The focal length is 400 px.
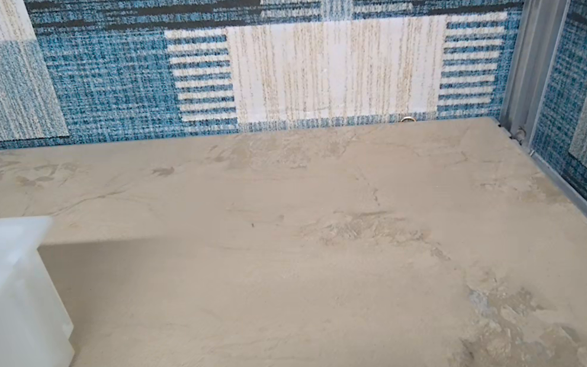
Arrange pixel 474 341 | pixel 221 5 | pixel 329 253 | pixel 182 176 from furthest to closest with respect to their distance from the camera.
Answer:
1. pixel 221 5
2. pixel 182 176
3. pixel 329 253
4. pixel 474 341

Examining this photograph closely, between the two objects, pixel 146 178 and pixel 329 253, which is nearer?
pixel 329 253

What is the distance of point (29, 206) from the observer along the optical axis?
14.98 inches

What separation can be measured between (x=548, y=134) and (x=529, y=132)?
0.027 metres

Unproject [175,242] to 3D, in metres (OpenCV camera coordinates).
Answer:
(-0.094, 0.043, 0.327)

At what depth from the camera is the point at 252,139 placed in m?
0.437

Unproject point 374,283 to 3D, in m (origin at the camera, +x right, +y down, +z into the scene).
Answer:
(0.057, 0.065, 0.279)

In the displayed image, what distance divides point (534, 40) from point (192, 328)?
0.435 m

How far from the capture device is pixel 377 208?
0.345 metres

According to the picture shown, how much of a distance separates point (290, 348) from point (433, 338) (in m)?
0.087

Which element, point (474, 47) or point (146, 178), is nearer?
point (146, 178)

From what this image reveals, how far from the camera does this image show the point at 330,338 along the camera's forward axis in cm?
24.7

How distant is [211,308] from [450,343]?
0.152 m

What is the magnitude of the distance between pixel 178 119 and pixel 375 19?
0.253m

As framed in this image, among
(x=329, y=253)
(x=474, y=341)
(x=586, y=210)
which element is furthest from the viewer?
(x=586, y=210)

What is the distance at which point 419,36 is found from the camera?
0.440 meters

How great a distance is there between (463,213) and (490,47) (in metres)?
0.220

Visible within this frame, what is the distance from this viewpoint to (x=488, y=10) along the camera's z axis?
427 millimetres

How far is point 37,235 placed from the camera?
0.710 ft

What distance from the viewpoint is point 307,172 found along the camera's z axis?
388 millimetres

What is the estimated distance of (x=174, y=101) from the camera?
1.565 feet

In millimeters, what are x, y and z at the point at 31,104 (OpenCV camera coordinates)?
(-302, -86, 476)

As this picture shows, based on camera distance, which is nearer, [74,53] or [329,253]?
[329,253]
